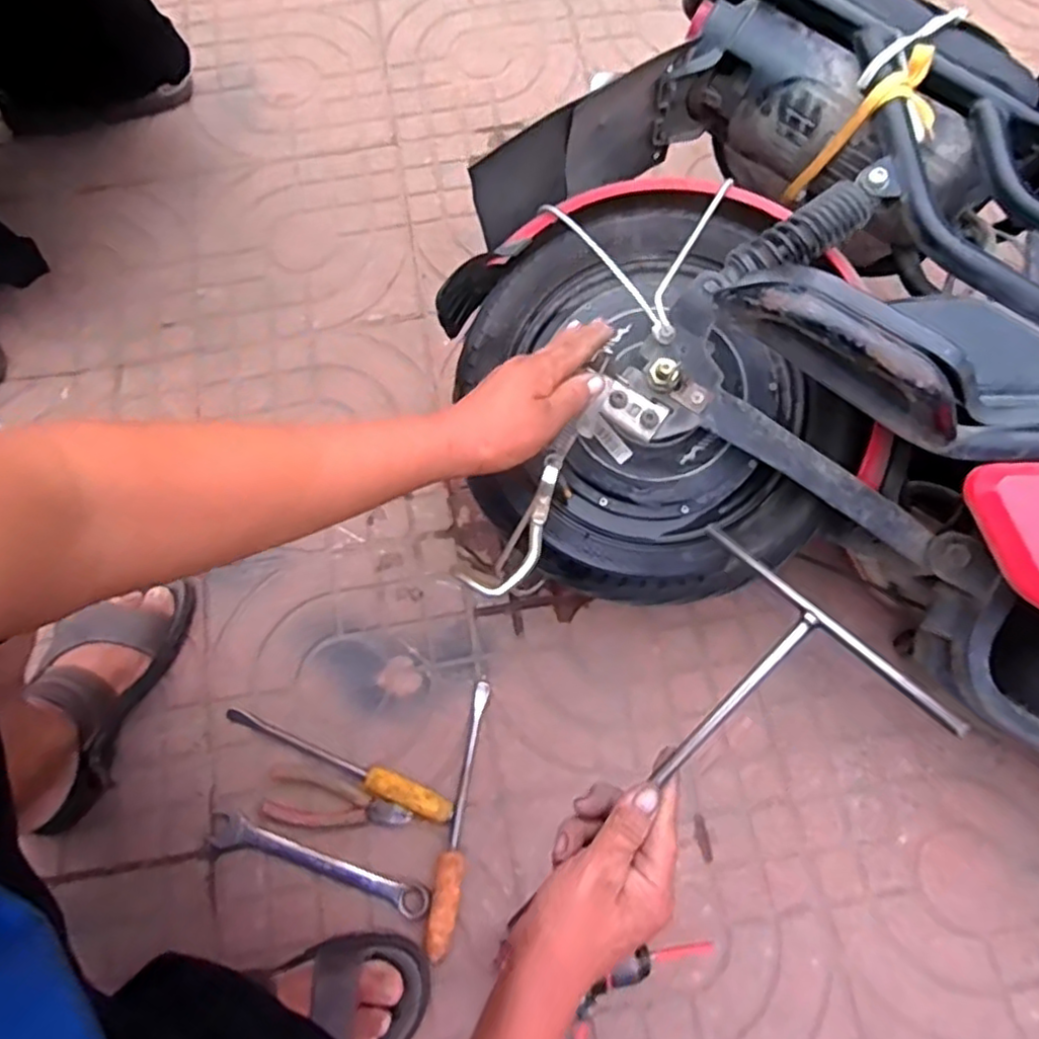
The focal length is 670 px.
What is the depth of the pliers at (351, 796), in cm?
68.9
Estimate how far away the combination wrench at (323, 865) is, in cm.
67.8
